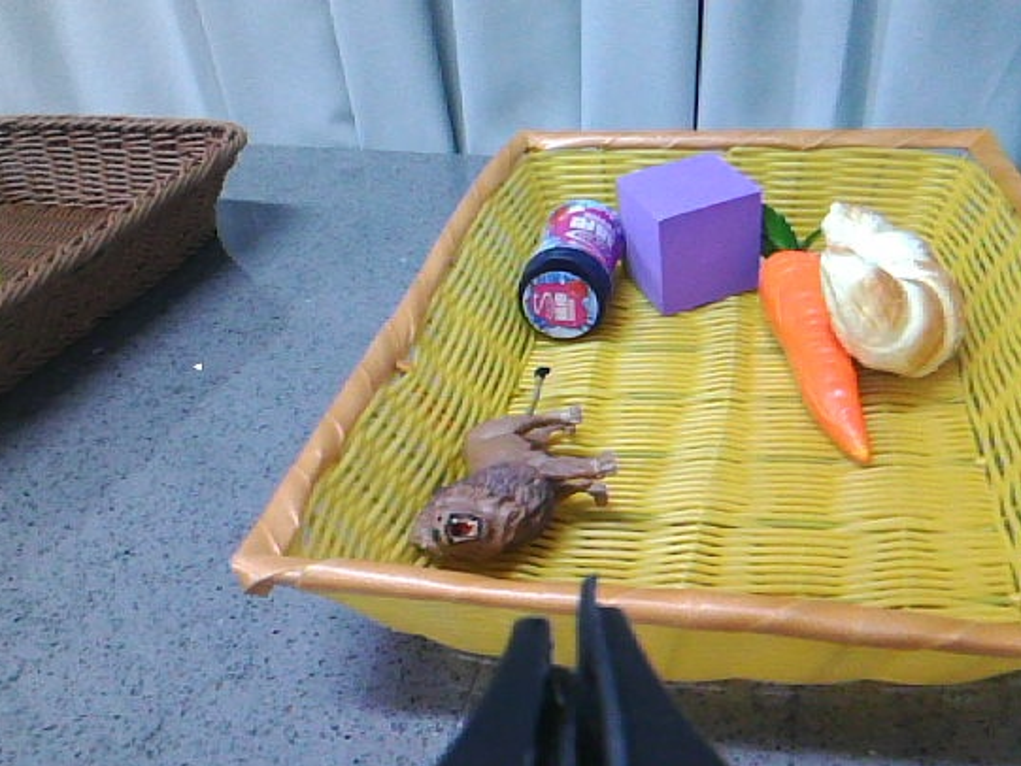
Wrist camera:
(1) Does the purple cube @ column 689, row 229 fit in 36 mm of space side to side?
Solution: no
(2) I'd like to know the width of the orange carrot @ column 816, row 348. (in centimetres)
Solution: 2.7 cm
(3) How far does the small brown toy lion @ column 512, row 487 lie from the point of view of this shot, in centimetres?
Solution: 34.4 cm
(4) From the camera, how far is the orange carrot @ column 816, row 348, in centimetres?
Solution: 43.6 cm
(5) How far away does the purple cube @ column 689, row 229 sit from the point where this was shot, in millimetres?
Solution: 480 mm
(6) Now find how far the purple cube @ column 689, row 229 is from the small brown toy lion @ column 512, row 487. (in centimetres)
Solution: 20.4 cm
